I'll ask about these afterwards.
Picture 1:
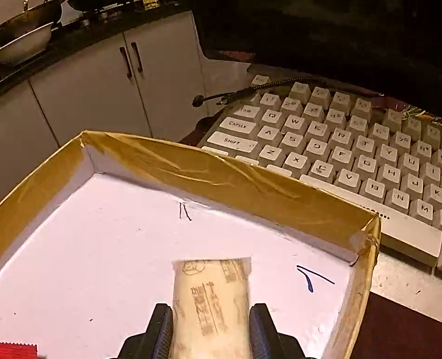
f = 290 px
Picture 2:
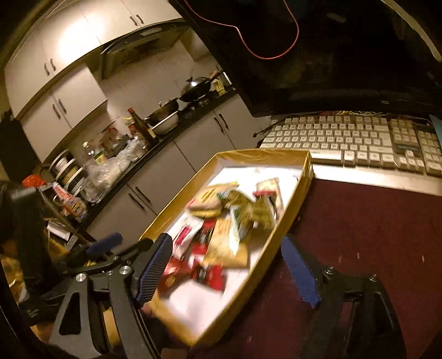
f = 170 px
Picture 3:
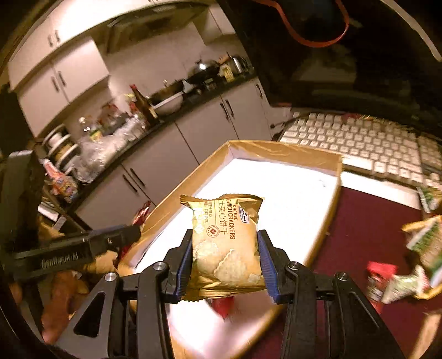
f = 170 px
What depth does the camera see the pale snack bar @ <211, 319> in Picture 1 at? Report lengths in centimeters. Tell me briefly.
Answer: Somewhere near 12.4 centimetres.
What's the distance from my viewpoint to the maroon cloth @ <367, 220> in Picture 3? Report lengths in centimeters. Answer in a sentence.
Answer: It's roughly 15.8 centimetres from the lens.
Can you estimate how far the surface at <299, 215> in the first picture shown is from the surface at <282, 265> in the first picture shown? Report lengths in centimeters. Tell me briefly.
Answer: Approximately 3.0 centimetres.
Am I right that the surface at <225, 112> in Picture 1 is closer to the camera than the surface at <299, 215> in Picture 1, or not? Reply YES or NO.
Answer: NO
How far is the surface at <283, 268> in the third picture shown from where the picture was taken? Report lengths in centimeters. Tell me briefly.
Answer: Approximately 7.4 centimetres.
